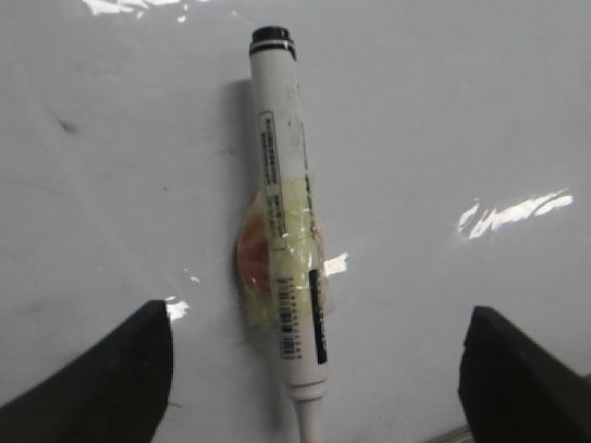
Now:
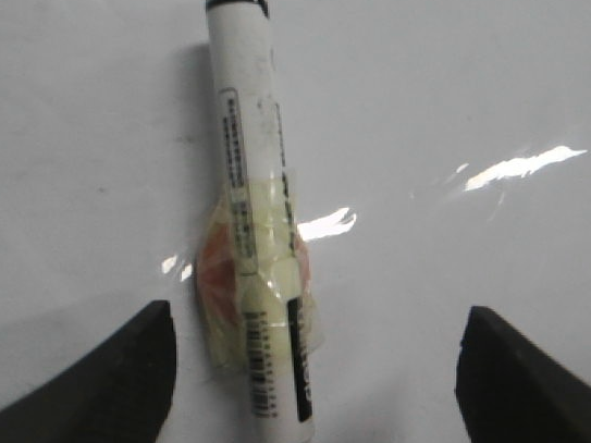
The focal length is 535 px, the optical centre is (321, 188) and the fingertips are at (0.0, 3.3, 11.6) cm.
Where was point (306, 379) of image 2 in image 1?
[323, 332]
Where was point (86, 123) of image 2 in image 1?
[155, 137]
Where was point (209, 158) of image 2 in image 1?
[245, 167]
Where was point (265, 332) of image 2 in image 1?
[292, 293]
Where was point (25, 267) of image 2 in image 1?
[107, 245]
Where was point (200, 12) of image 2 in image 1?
[245, 56]
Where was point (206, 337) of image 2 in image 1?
[242, 305]
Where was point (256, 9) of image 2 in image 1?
[287, 54]
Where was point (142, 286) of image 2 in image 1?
[193, 263]
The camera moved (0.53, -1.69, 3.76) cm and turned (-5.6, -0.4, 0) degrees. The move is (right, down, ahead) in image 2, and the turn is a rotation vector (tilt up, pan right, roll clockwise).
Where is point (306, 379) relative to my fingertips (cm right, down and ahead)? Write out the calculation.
Same point in image 1: (323, 332)
Lens distortion: small
Without the rotation = (323, 332) rotated by (5.6, 0.4, 0) degrees = (327, 277)
Shift in y = 277 - 379 = -102 px
Pixels from centre = 277 - 188 = 89 px
Depth = (focal length × move down - pixels from centre × move ahead) / shift = (535 × (-1.69) - 89 × 3.76) / (-102) = (-904.15 - 334.64) / (-102) = -1238.79 / (-102) = 12.1 cm
Right of the camera = (x - centre x) × depth / focal length = (306 - 321) × 12.1 / 535 = -0.3 cm
Down from the camera = (y - centre y) × depth / focal length = (379 - 188) × 12.1 / 535 = 4.3 cm
Offset = (right, down, depth) - fingertips = (-0.3, 4.3, 12.1) - (0.0, 3.3, 11.6) = (-0.3, 1.0, 0.5) cm
Between the fingers? maybe
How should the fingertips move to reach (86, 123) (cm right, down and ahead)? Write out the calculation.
Same point in image 1: (155, 137)
Lens distortion: small
Without the rotation = (155, 137) rotated by (5.6, 0.4, 0) degrees = (157, 84)
Shift in x = 157 - 86 = 71 px
Pixels from centre = 157 - 321 = -164 px
Depth = (focal length × move right - pixels from centre × move ahead) / shift = (535 × 0.53 - (-164) × 3.76) / 71 = (283.55 - (-616.64)) / 71 = 900.19 / 71 = 12.7 cm
Right of the camera = (x - centre x) × depth / focal length = (86 - 321) × 12.7 / 535 = -5.6 cm
Down from the camera = (y - centre y) × depth / focal length = (123 - 188) × 12.7 / 535 = -1.5 cm
Offset = (right, down, depth) - fingertips = (-5.6, -1.5, 12.7) - (0.0, 3.3, 11.6) = (-5.6, -4.8, 1.1) cm
Between the fingers? no
